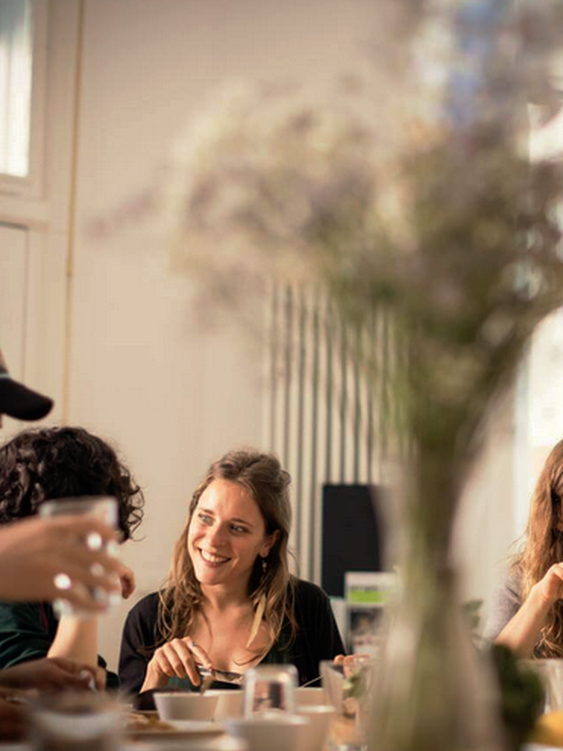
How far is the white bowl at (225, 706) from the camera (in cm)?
199.9
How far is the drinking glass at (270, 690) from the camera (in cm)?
167.3
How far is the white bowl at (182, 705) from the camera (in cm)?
191.8
